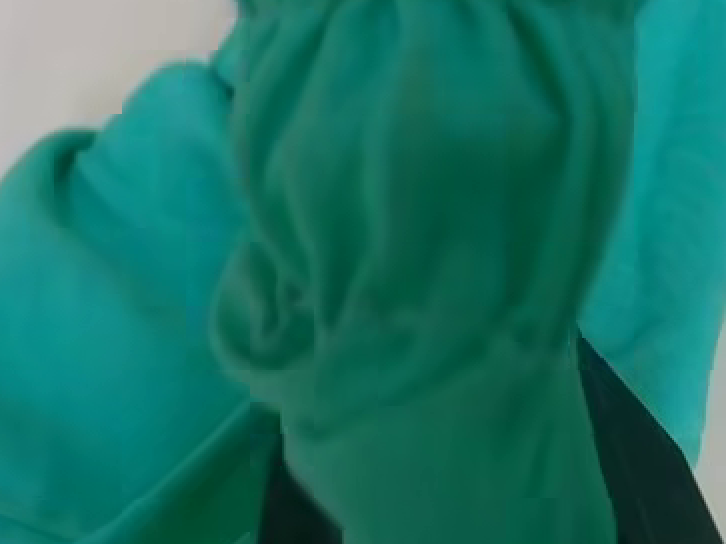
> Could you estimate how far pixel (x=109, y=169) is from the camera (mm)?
~126 millimeters.
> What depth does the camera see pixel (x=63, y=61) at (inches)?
~9.8 inches.
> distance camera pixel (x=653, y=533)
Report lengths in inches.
~2.5 inches.
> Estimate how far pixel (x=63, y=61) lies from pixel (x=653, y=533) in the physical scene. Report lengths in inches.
~9.3 inches.
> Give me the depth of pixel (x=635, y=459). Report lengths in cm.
~7.0 centimeters.
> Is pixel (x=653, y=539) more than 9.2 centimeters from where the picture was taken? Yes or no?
No.
